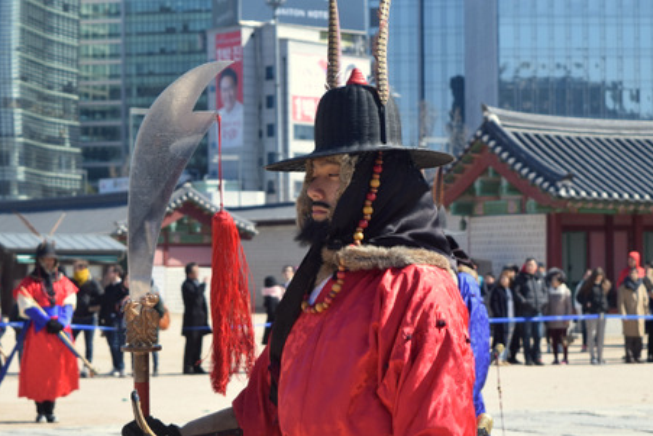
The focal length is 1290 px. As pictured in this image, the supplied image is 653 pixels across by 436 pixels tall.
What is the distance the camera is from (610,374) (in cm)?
1831

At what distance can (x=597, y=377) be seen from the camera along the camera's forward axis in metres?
17.8

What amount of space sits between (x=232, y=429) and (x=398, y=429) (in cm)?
83

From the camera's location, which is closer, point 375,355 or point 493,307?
point 375,355

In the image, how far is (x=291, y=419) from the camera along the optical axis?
11.6 feet

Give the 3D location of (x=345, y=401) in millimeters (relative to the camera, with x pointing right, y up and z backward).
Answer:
(49, -481, -3378)

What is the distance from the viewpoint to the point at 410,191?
3653 mm

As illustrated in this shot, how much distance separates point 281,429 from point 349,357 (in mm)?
397

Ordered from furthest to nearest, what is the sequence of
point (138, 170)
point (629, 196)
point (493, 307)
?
point (629, 196), point (493, 307), point (138, 170)

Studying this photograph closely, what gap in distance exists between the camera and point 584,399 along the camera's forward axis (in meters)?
14.5

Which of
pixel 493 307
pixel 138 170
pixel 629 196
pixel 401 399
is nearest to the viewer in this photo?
pixel 401 399

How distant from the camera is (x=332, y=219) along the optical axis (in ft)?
12.1

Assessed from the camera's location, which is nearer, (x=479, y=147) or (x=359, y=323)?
(x=359, y=323)

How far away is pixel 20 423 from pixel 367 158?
9446 millimetres

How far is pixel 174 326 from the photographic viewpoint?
124 feet

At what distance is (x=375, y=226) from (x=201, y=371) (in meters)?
16.0

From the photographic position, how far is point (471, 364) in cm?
338

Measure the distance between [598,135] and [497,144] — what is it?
10.2ft

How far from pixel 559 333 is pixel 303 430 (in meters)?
17.8

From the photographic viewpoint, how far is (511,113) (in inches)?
1102

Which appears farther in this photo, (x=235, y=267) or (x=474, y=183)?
(x=474, y=183)

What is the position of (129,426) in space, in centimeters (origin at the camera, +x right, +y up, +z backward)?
(-58, -61, -381)

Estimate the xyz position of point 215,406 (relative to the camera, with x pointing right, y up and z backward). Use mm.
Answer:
(-1169, -1975, -13588)
